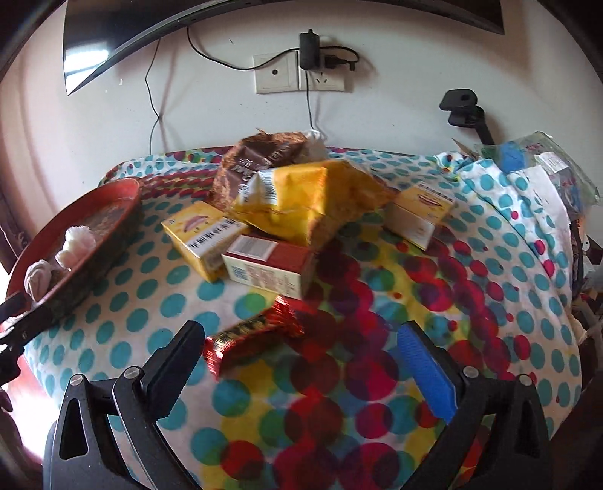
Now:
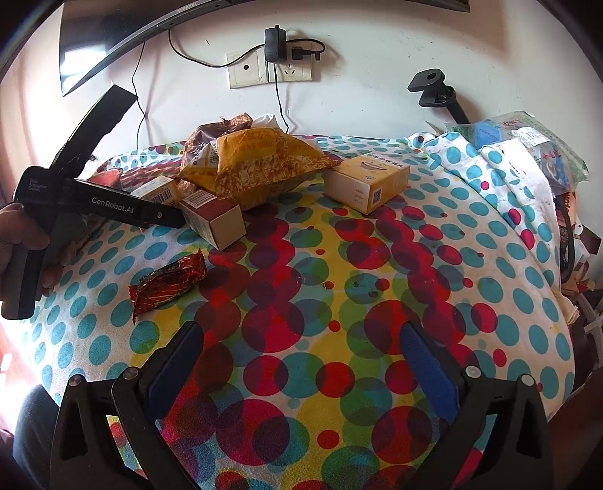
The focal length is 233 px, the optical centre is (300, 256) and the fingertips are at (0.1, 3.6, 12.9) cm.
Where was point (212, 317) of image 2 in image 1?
[311, 371]
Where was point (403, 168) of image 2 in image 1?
[453, 203]
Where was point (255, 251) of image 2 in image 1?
[334, 294]
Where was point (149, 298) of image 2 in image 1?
[232, 357]
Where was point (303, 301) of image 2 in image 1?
[394, 348]
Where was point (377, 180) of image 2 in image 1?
[438, 219]
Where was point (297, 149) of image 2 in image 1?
[363, 183]
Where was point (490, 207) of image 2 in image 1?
[520, 237]
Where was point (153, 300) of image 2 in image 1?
[237, 358]
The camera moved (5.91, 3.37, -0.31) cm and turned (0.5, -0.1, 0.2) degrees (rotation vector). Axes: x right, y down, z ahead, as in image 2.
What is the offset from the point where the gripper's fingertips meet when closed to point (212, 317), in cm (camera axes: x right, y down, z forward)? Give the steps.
In image 1: (311, 371)
Lens distortion: small
Corrected for the turn = (311, 371) rotated by (-0.5, 0.1, -0.2) degrees = (312, 374)
Disparity in x = 312 − 212 = 100 px
Pixels from centre = 312 − 300 = 12 px
Depth = (focal length × move right − pixels from centre × move ahead) ÷ disparity = (233 × 5.91 − 12 × (-0.31)) ÷ 100 = (1377.03 − (-3.72)) ÷ 100 = 1380.75 ÷ 100 = 13.8 cm
Right of the camera ≈ -5.6 cm
Down from the camera ≈ 4.0 cm
From the fingertips = (right, down, depth) − fingertips = (-5.6, 4.0, 13.8) − (0.1, 3.6, 12.9) = (-5.7, 0.4, 0.9) cm
Between the fingers? no
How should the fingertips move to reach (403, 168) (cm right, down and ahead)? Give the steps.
In image 1: (453, 203)
Lens distortion: too large to triangulate
Depth by eye ≈ 20.9 cm
Right of the camera ≈ 10.5 cm
Down from the camera ≈ -8.9 cm
From the fingertips = (right, down, depth) − fingertips = (10.5, -8.9, 20.9) − (0.1, 3.6, 12.9) = (10.4, -12.5, 8.0) cm
Between the fingers? no
